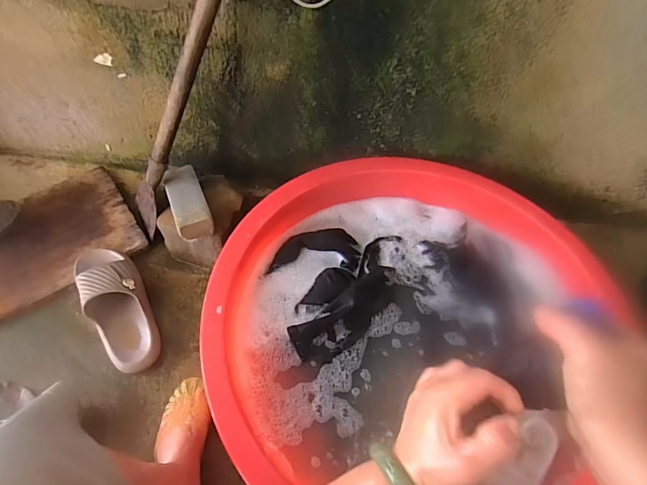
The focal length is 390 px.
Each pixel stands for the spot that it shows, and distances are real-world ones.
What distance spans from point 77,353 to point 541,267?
2.915 feet

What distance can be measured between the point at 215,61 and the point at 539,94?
58.1 centimetres

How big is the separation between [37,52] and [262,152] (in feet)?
1.559

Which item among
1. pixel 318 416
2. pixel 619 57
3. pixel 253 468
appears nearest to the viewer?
pixel 253 468

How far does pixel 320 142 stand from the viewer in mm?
851

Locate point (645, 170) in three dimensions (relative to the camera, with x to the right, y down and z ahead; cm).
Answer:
(64.0, -14.2, 84.0)

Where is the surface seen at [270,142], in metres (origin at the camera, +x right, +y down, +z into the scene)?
(-0.119, -0.221, 0.865)

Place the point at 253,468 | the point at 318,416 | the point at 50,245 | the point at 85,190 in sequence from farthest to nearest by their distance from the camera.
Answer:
the point at 85,190
the point at 50,245
the point at 318,416
the point at 253,468

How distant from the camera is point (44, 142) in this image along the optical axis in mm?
906

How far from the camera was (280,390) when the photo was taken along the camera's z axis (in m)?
0.611

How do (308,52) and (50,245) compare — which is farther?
(50,245)

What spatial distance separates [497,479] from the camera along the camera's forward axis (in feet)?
1.885

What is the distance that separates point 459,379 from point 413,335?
1.262 feet

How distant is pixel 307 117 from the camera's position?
0.802 meters

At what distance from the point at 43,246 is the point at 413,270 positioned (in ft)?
2.538

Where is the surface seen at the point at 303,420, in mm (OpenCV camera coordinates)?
(-32, 272, 591)

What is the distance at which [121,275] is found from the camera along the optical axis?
72.7 cm

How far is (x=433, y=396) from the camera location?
0.309 meters

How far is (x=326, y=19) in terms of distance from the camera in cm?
64.4

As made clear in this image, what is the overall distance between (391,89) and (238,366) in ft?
1.839

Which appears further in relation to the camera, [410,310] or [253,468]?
[410,310]

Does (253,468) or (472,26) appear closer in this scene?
(253,468)

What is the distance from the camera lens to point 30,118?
2.781ft
